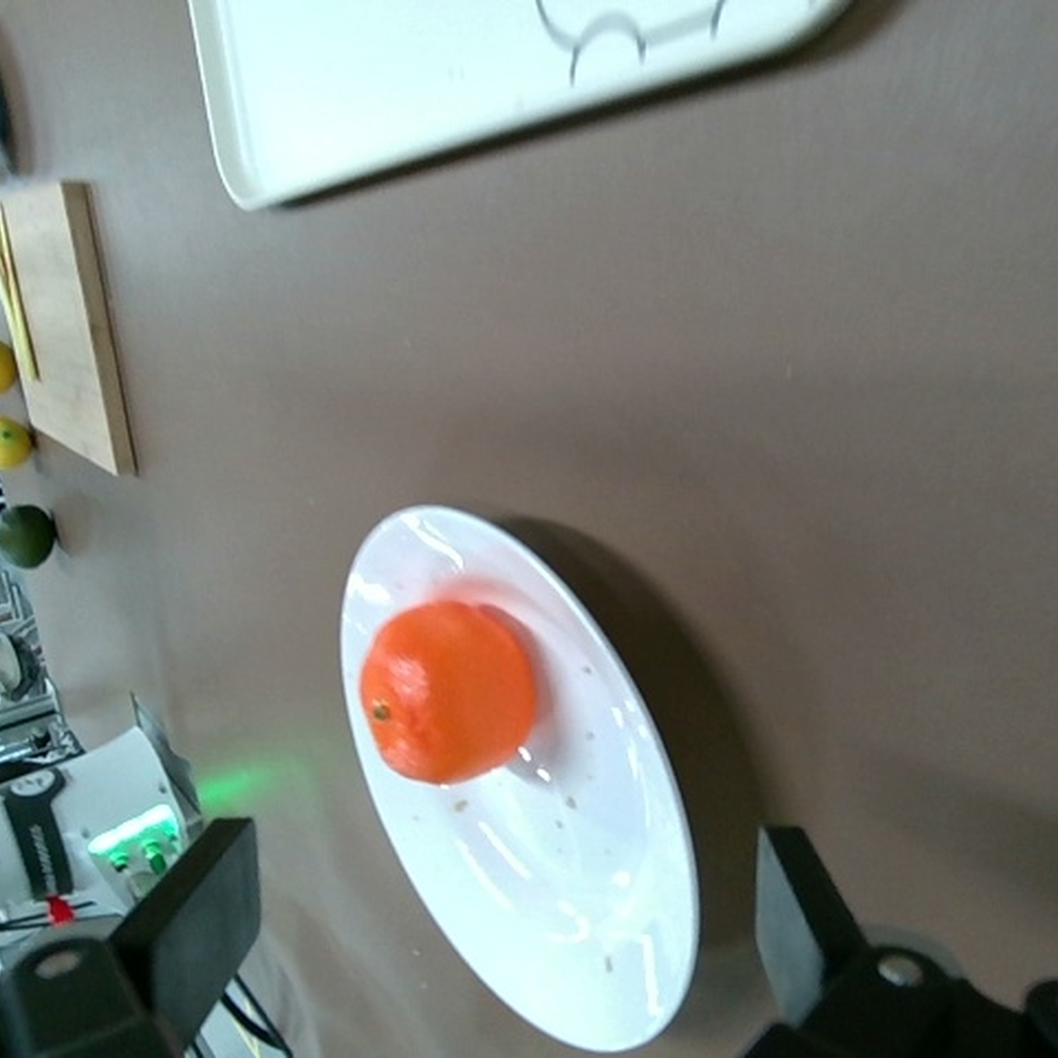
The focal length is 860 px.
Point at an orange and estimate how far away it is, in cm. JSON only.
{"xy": [446, 677], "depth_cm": 31.9}
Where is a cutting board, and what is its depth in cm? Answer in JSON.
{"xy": [73, 386], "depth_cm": 77.7}
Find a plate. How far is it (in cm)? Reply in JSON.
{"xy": [549, 865], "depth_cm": 37.3}
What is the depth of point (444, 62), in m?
0.304
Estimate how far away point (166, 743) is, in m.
0.915
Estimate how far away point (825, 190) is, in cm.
21.6
